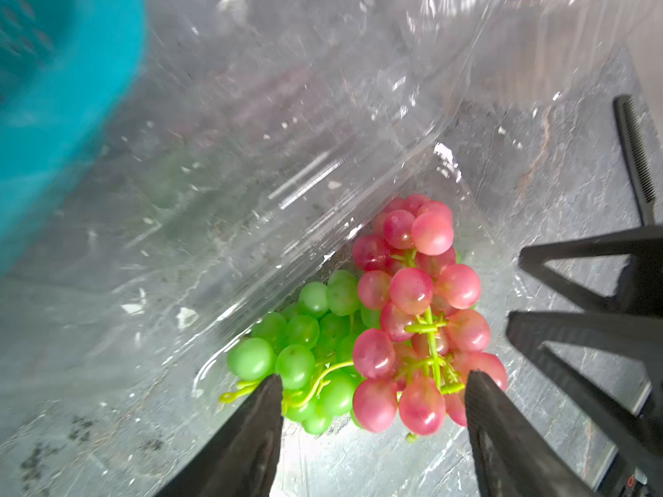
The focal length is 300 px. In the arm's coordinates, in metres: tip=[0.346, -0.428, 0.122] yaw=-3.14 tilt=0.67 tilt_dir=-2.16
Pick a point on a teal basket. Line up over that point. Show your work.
Teal basket: at (28, 151)
Going straight down, the gripper lands at: (324, 339)
Error right in the image: about -0.084 m
Error up in the image: about 0.063 m
Image right, in the arm's axes = (cos(yaw), sin(yaw)) = (cos(-3.14), sin(-3.14)) = (-1.000, -0.002)
Image up, in the arm's axes = (-sin(yaw), cos(yaw)) = (0.002, -1.000)
Move = error right * image right + error up * image up = -0.084 * (-1.000, -0.002) + 0.063 * (0.002, -1.000) = (0.084, -0.063) m
Goal = tip + move = (0.346, -0.428) + (0.084, -0.063) = (0.430, -0.491) m
Distance to move = sqrt(0.084^2 + (-0.063)^2) = 0.105 m
Already lined up (within 0.02 m)? 0.105 >= 0.02, so no
